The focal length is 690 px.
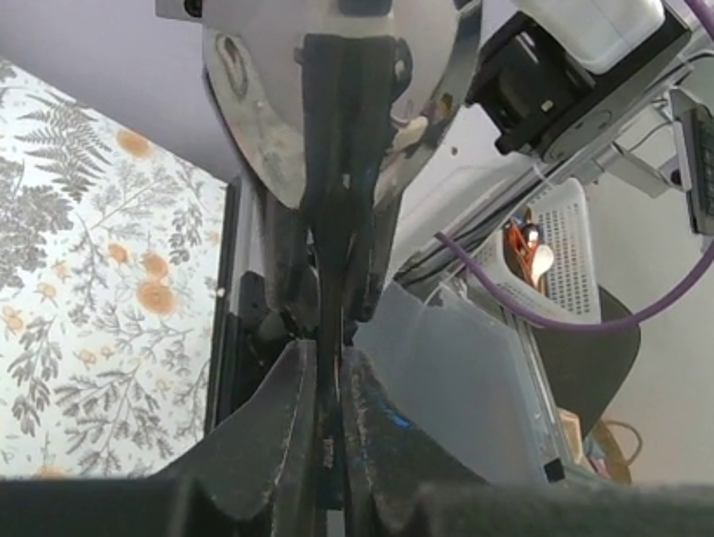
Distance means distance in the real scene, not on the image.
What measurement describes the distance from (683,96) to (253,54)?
824 millimetres

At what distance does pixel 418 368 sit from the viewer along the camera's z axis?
87.7 centimetres

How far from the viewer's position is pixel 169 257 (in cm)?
69.5

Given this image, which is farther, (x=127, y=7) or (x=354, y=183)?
(x=127, y=7)

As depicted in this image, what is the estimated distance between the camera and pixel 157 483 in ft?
0.11

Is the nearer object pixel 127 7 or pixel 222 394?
pixel 222 394

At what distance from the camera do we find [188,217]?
754 millimetres

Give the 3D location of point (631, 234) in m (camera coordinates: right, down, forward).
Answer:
(0.961, -0.119, 2.421)

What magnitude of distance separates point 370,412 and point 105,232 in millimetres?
608

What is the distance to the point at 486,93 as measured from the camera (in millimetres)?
488

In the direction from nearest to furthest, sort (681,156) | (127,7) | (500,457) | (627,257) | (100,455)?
1. (100,455)
2. (127,7)
3. (681,156)
4. (500,457)
5. (627,257)

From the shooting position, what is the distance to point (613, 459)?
2.24m

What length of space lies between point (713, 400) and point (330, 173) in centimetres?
251.0

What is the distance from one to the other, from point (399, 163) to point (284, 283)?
0.03 m

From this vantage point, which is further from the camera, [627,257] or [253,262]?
[627,257]

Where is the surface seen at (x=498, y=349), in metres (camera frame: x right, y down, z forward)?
(0.218, 0.124, 1.057)

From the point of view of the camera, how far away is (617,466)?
223.3cm

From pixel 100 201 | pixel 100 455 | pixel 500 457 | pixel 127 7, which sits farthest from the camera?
pixel 500 457

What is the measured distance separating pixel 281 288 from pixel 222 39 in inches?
1.86

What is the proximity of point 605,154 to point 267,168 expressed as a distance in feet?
2.78

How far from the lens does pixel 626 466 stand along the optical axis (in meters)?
2.26

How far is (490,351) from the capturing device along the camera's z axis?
1.03 m

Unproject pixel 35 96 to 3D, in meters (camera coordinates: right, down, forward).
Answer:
(-0.339, -0.181, 0.708)
